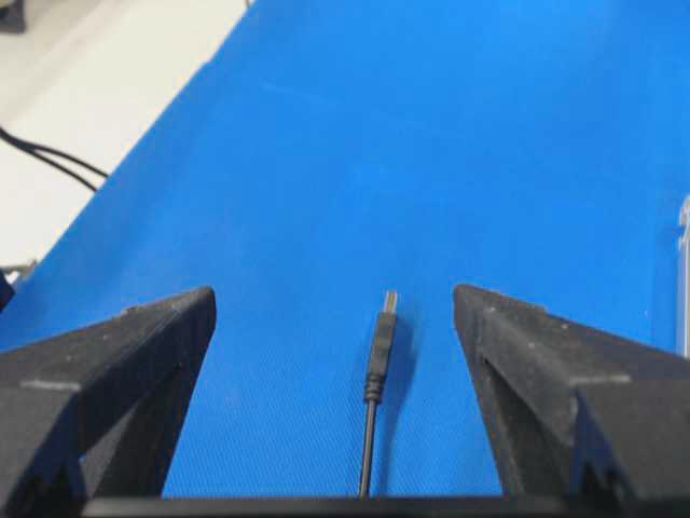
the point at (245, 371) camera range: 274mm.
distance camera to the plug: 274mm.
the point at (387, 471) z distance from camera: 245mm.
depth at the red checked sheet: Red checked sheet not visible.
